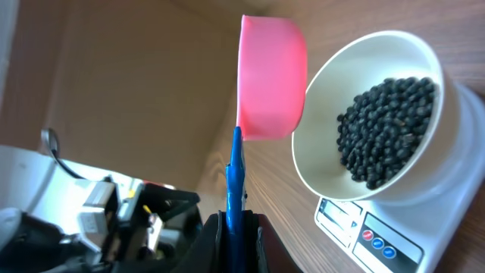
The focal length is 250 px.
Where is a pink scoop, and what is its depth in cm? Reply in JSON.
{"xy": [271, 67], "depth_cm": 11.9}
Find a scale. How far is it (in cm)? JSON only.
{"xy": [392, 235], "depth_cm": 24.8}
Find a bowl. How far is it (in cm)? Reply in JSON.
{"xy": [389, 54], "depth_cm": 24.0}
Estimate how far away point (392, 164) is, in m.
0.238
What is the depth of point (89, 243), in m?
0.265
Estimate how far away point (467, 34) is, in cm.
25.7
